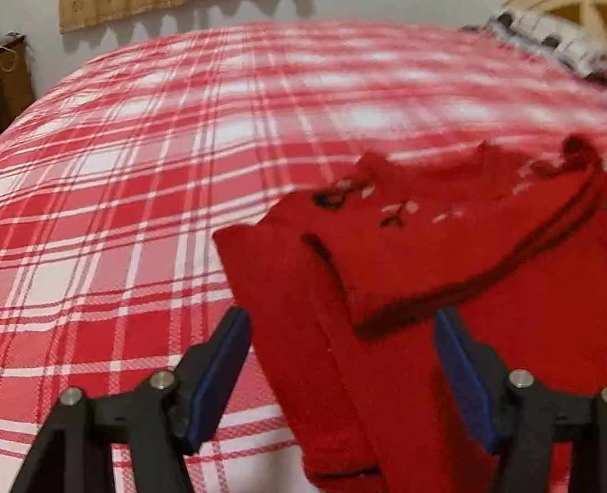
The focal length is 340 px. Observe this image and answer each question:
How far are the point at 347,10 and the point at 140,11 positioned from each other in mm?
1193

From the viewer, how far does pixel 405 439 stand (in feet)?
0.388

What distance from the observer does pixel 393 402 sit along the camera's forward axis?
0.427ft

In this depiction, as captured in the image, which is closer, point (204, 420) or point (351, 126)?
point (204, 420)

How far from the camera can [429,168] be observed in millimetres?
285

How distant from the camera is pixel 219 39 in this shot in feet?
2.492

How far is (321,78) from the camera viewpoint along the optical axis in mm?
481

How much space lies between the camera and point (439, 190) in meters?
0.259

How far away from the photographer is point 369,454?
11.6 cm

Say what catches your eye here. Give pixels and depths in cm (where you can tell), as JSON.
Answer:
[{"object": "red-and-white plaid bed sheet", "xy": [130, 181], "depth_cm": 29.2}, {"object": "patterned pillow", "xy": [548, 35], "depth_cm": 72.2}, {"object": "small red knitted sweater", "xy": [460, 247]}]

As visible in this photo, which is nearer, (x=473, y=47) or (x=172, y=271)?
(x=172, y=271)

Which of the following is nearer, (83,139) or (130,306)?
(130,306)

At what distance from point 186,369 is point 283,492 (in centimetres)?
8.9

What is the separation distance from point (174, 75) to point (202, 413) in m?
0.625

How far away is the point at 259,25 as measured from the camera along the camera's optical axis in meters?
0.933

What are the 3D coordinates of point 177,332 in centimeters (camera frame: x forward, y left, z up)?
(18.4, 7.5, -5.1)

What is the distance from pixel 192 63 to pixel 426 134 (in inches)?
19.87

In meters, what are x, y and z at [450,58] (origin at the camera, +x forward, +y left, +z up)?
(0.627, -0.327, 0.429)
